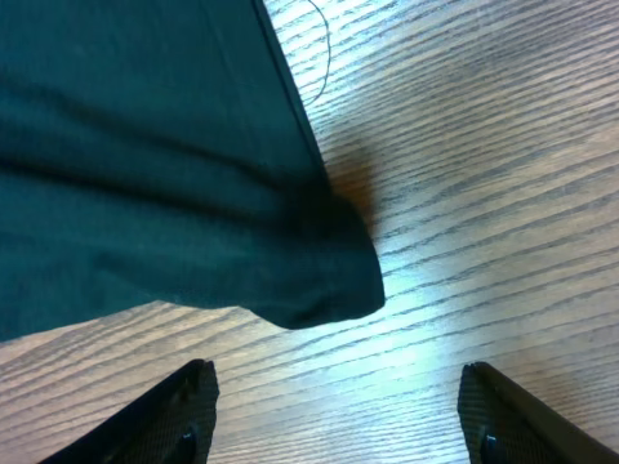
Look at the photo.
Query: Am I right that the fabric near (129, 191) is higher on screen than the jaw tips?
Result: Yes
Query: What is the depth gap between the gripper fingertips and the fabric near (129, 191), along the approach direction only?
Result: 3.6 in
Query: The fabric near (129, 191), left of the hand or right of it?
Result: Left
